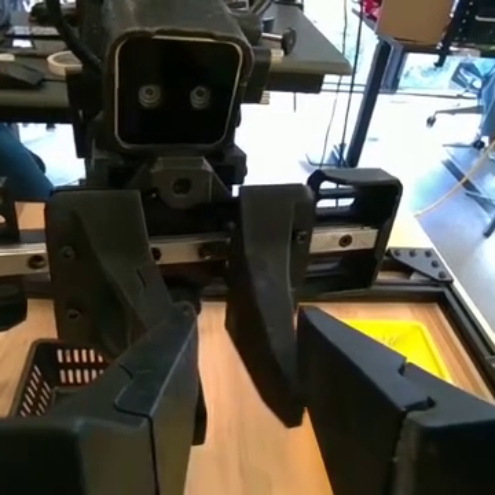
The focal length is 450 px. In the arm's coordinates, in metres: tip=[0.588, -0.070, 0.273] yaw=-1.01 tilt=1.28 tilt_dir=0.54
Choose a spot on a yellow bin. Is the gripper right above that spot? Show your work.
Yellow bin: at (403, 336)
Where the gripper would land: (243, 381)
Offset right in the picture ≈ 0.189 m
Offset up in the picture ≈ 0.212 m
Picture right, in the arm's axes = (cos(yaw), sin(yaw)) = (cos(-1.01), sin(-1.01)) = (0.532, -0.847)
Picture up, in the arm's axes = (-sin(yaw), cos(yaw)) = (0.847, 0.532)
Move = offset right × picture right + offset up × picture up = 0.189 × (0.532, -0.847) + 0.212 × (0.847, 0.532) = (0.280, -0.047) m
Target = tip + move = (0.588, -0.070) + (0.280, -0.047) = (0.868, -0.117) m
Length of the move = √(0.280² + (-0.047)²) = 0.284 m
Lined up (within 0.02 m)? 0.284 ≥ 0.02, so no
